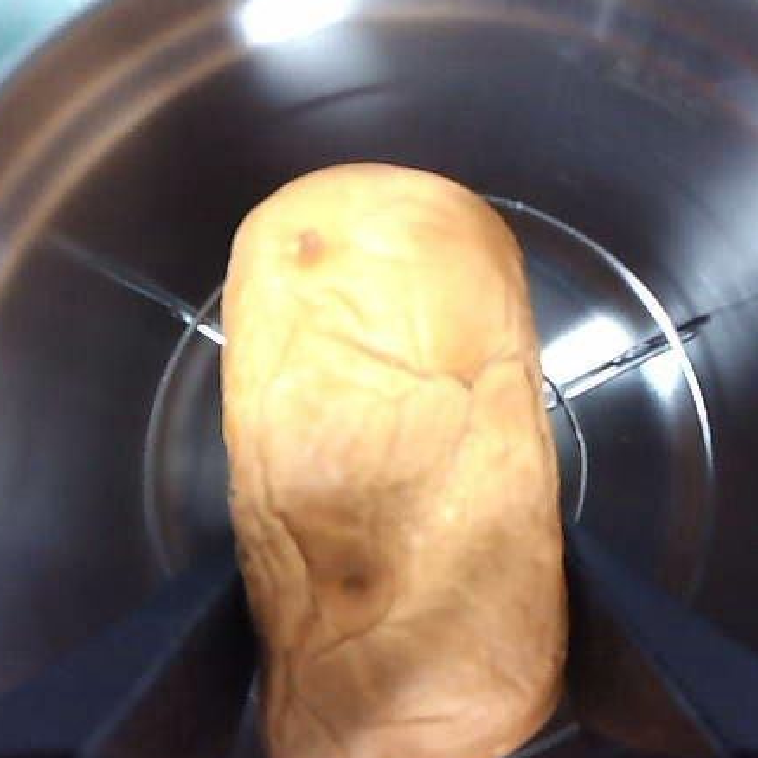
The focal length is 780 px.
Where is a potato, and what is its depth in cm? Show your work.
Pixel: (388, 464)
Endpoints: (231, 484), (555, 457)
Size in the image = √((555 − 231)² + (484 − 457)²) = 325 px
True size ≈ 4.3 cm
Depth = focal length × true size ÷ size in the image = 780 × 4.3 ÷ 325 = 10.3 cm
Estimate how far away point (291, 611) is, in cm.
9.5
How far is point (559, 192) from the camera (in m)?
0.148
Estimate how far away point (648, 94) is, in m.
0.125
